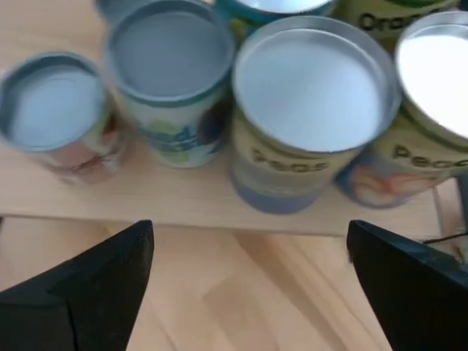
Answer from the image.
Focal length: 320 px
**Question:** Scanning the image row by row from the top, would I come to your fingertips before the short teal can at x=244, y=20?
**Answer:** no

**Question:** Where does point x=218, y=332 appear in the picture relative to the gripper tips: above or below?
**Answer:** below

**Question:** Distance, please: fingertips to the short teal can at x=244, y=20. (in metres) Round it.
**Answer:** 0.10 metres

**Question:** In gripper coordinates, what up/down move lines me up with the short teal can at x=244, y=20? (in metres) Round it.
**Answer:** 0.07 metres up

